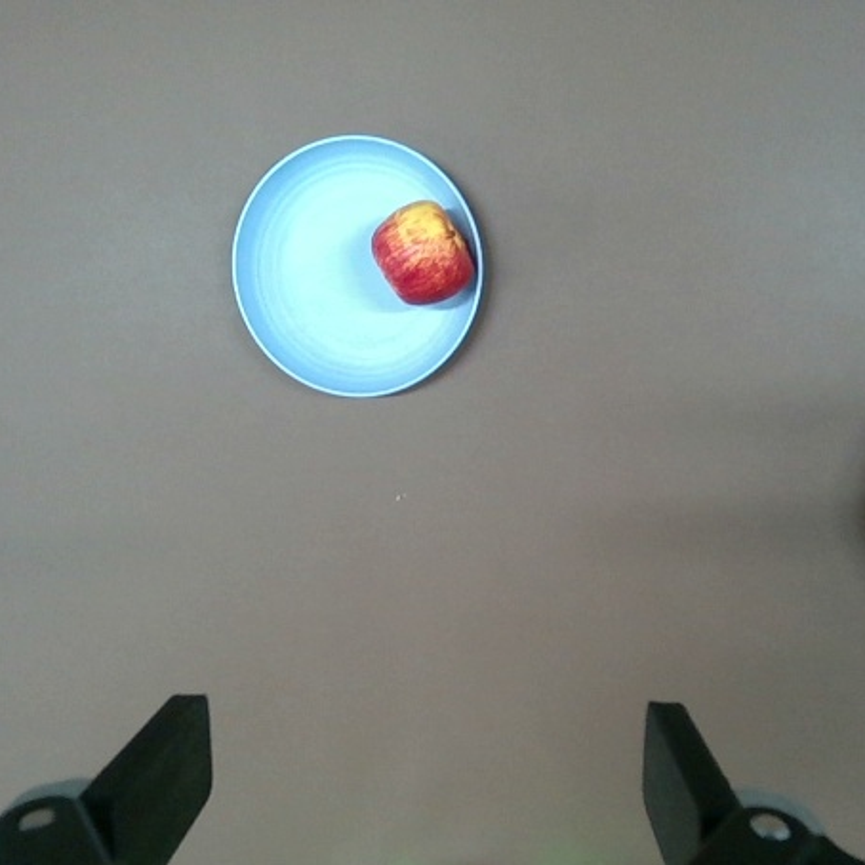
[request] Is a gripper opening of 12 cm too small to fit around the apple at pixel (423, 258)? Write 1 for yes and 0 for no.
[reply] 0
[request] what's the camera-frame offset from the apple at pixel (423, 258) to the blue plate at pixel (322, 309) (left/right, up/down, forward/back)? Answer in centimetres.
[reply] 8.8 cm to the left; 1.9 cm down; 8.2 cm forward
